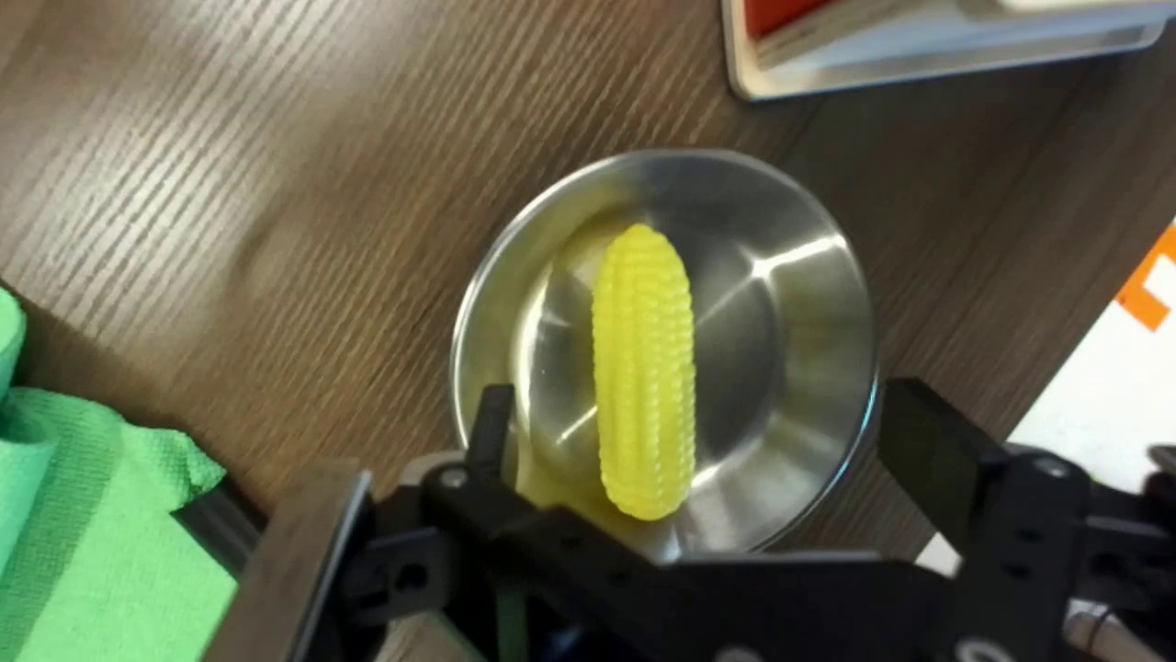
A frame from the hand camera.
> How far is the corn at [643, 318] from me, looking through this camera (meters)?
The camera is 0.192 m from the corn at [643, 318].
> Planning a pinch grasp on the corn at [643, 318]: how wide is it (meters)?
roughly 0.030 m
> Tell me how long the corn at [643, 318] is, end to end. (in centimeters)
9.4 cm, roughly.
